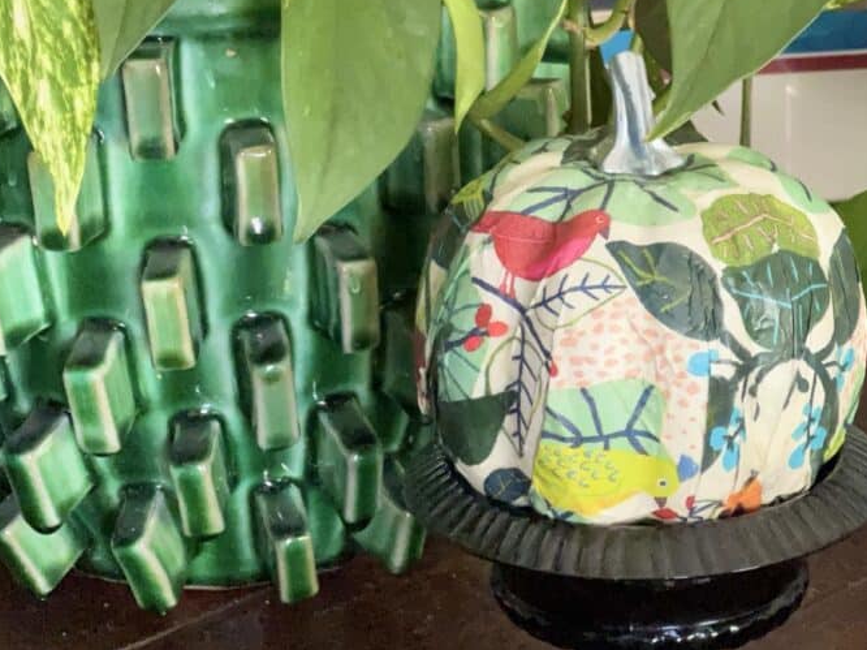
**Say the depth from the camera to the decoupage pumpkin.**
68.1 centimeters.

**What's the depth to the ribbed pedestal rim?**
68.8 centimeters.

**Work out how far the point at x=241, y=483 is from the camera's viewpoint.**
86.5 centimeters.

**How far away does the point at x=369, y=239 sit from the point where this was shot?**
84.9 centimeters.

